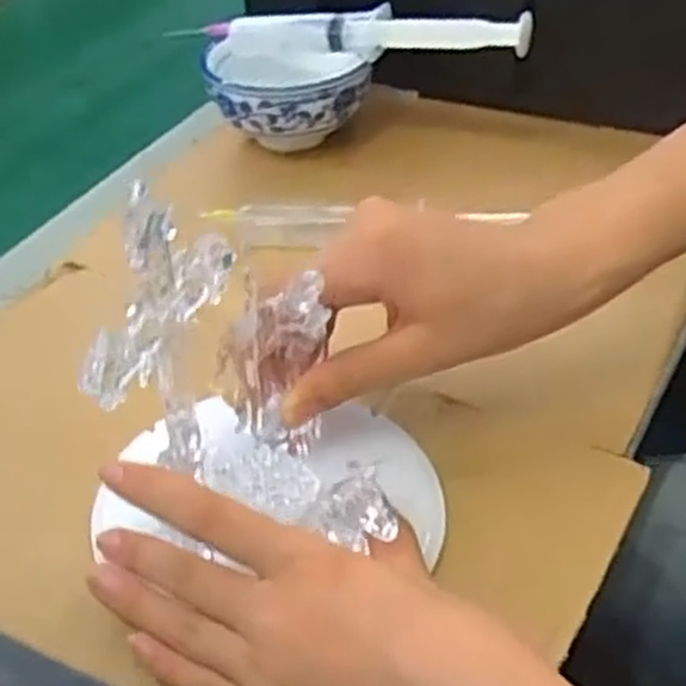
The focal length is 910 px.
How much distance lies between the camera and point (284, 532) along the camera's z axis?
0.899 ft

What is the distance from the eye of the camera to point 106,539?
31.9 centimetres

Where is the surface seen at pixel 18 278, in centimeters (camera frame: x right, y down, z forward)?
(-17.5, -3.5, 48.1)

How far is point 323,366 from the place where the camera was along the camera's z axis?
13.38 inches

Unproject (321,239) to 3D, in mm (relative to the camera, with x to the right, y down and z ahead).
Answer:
(-12, -53, 480)

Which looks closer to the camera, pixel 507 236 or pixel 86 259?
pixel 507 236

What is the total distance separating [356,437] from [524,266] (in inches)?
3.62

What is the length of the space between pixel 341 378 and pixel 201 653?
113 mm

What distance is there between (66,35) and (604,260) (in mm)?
576

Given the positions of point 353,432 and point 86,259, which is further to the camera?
point 86,259

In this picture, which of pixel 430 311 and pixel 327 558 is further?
pixel 430 311

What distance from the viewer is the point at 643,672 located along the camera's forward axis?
0.440m

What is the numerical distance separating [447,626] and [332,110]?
0.342m

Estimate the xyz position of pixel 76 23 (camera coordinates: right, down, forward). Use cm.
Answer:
(-22.7, -27.0, 78.1)

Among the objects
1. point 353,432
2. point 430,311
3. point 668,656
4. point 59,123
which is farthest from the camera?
point 59,123

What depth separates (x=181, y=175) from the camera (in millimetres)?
539

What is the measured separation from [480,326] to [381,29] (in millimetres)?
250

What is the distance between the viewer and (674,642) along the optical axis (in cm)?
43.4

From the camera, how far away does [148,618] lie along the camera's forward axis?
293mm

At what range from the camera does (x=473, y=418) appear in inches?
15.28

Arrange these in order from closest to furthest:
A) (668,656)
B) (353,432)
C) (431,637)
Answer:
(431,637) → (353,432) → (668,656)

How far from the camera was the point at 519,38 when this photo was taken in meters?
0.500

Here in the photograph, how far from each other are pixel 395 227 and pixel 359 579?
12.9 centimetres
